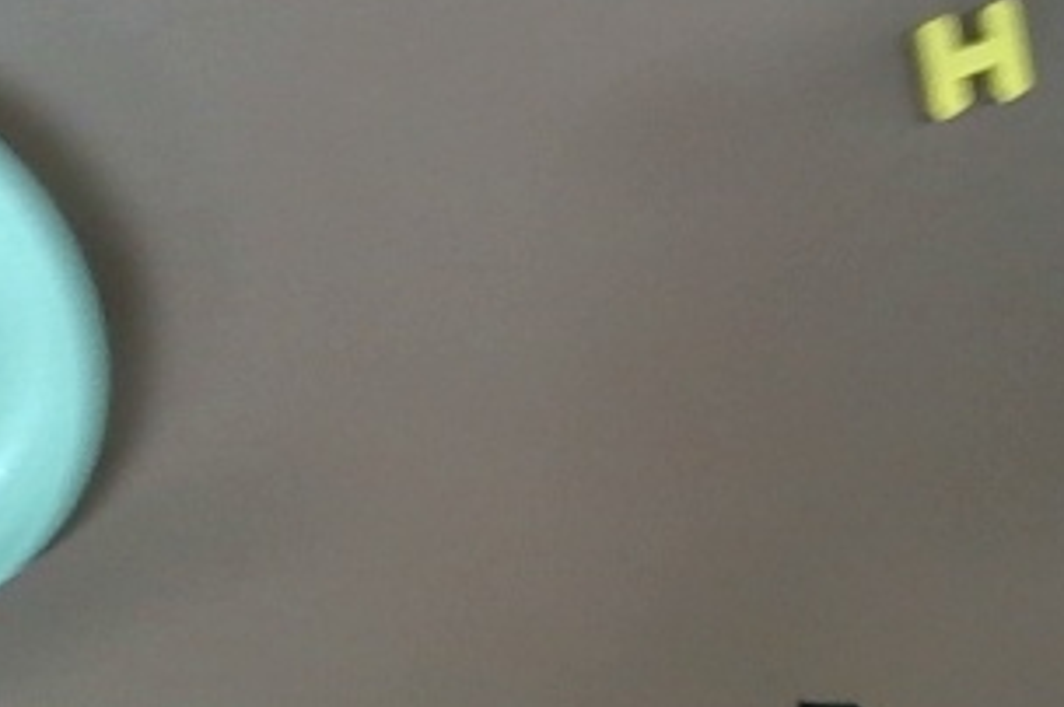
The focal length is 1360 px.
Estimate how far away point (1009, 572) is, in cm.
48.2
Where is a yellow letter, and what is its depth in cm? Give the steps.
Position in the image: (946, 57)
Edges: (922, 75), (1025, 43)
Span in pixels = sqrt((1025 - 922)^2 + (75 - 43)^2) = 108 px
Actual span: about 3.4 cm
Depth = focal length * actual span / span in pixels = 1360 * 3.4 / 108 = 42.8 cm
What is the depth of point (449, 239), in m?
0.443
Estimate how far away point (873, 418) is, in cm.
46.5
